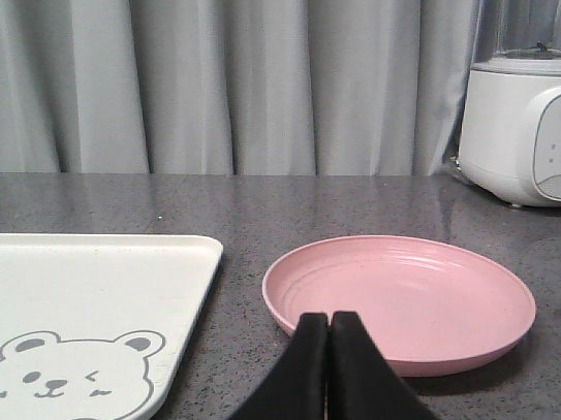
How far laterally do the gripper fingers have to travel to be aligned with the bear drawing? 157 mm to the left
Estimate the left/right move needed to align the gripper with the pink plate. 89 mm to the right
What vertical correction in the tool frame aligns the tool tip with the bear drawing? 127 mm down
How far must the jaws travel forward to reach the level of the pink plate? 238 mm
